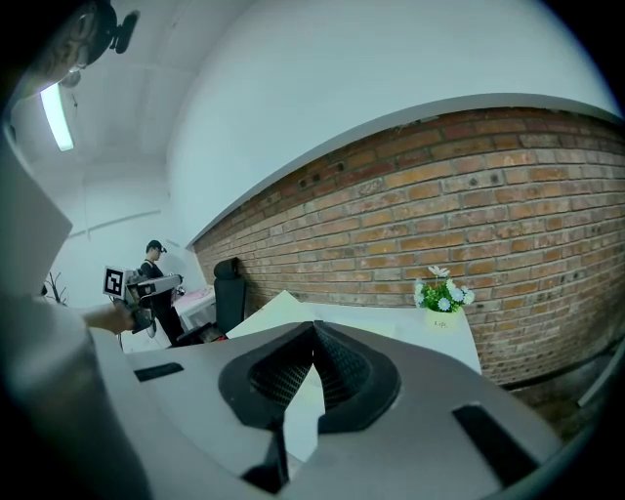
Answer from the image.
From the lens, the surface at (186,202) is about 1267 millimeters away.
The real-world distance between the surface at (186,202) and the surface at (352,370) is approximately 1932 millimeters.
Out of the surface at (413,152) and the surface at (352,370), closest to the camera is the surface at (352,370).
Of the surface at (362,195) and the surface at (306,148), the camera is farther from the surface at (362,195).
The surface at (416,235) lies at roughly 474 millimeters from the camera.
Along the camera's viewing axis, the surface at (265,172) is 576 millimeters out.
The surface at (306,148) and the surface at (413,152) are 371 millimeters apart.
